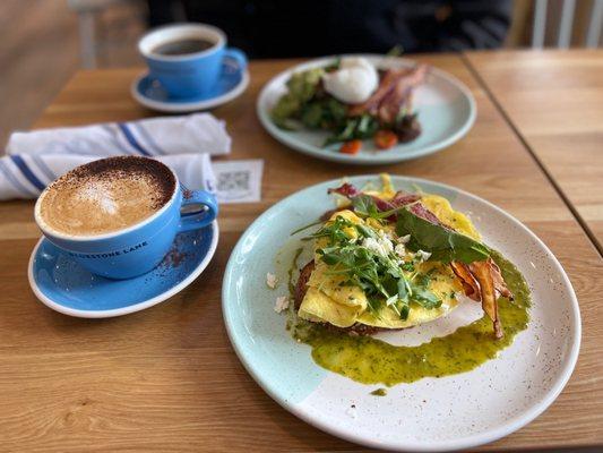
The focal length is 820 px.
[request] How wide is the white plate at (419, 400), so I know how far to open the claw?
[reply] 25.9 cm.
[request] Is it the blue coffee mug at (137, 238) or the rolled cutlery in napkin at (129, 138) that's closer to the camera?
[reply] The blue coffee mug.
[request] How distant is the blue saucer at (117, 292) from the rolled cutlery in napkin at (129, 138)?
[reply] 23.7 cm.
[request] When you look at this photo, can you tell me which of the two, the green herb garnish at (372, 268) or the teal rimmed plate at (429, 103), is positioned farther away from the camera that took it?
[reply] The teal rimmed plate.
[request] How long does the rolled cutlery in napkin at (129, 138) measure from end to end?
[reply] 23.2 cm.
